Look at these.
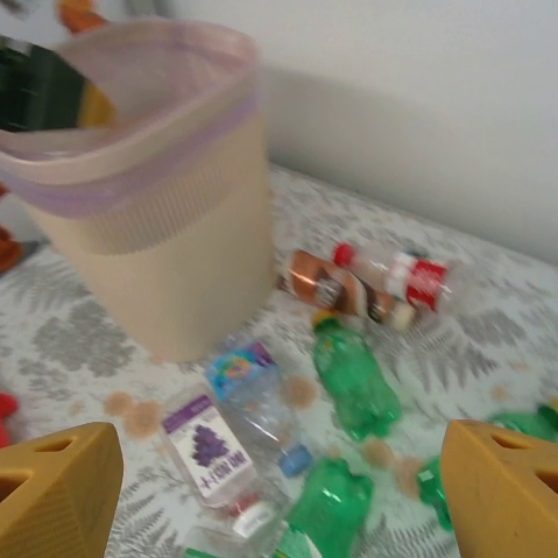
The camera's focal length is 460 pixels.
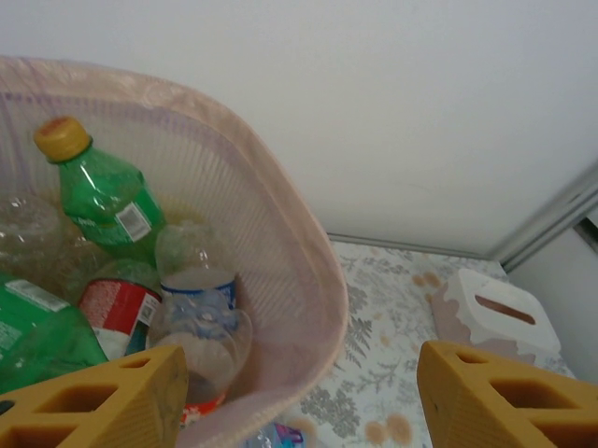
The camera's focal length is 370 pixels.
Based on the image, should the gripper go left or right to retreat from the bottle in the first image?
left
